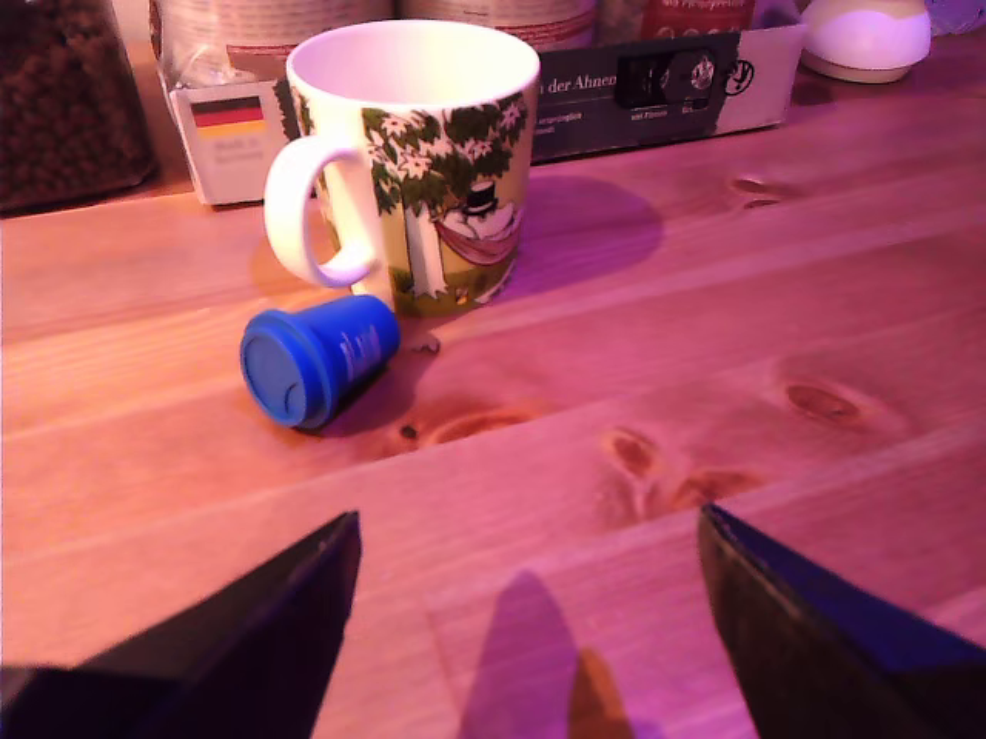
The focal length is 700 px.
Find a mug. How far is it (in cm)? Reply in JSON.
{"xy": [416, 108], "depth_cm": 20.0}
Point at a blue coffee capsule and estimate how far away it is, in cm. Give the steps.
Position in the image: (302, 357)
Edge pixels: (244, 377), (394, 351)
Apparent size = √((394 - 244)² + (377 - 351)²) = 152 px
Real size ≈ 4.6 cm
Distance = focal length × real size / apparent size = 700 × 4.6 / 152 = 21.2 cm
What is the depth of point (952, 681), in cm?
6.6
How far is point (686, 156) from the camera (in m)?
0.359
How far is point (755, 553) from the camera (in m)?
0.107
